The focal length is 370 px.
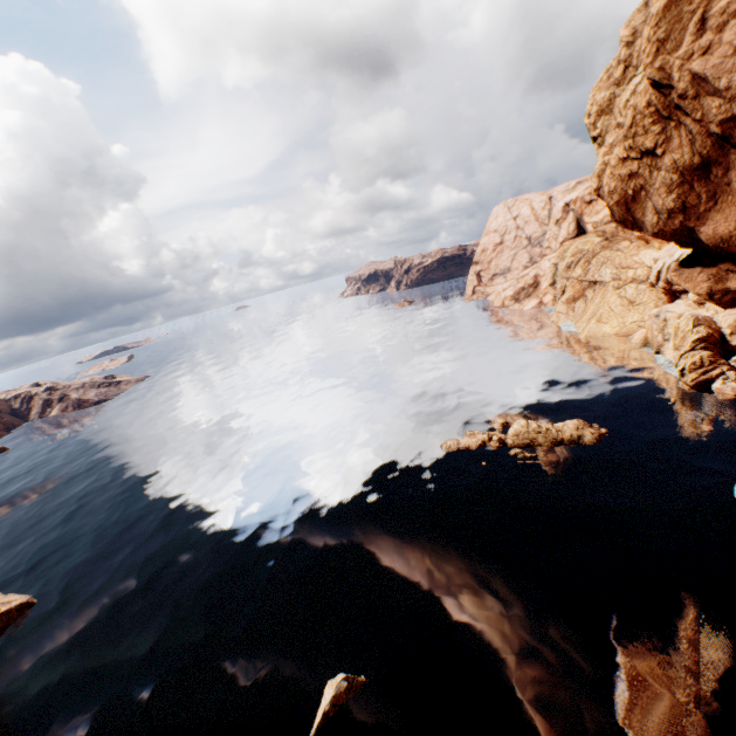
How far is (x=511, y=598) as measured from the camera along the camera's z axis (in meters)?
26.1

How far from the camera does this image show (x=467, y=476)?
39.7m

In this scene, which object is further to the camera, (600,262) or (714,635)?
(600,262)

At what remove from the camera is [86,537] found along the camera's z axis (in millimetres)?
47775

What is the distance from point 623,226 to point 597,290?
59.4 m

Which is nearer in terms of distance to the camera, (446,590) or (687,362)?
(446,590)

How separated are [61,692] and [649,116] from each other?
5259cm

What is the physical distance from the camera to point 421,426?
173 feet

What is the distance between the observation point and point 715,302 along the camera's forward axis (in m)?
20.0

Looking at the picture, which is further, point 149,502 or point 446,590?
point 149,502

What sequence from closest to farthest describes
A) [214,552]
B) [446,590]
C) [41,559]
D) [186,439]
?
[446,590] < [214,552] < [41,559] < [186,439]

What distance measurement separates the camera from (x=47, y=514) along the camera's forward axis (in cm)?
5678

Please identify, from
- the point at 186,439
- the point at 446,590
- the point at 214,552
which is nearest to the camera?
the point at 446,590

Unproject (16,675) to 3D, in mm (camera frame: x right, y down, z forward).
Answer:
(-28853, 25327, 30637)

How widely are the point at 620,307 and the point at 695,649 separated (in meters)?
58.6

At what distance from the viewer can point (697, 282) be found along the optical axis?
2033cm

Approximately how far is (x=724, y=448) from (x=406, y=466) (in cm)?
3010

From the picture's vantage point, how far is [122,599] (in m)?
35.7

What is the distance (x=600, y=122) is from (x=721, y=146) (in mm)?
9121

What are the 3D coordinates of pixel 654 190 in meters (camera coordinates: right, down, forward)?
(14.37, -8.90, 18.83)

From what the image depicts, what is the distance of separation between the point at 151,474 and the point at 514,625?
188 ft

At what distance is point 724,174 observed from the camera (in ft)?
52.8

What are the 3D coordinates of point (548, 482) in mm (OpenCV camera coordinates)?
(17238, 11026, 35844)
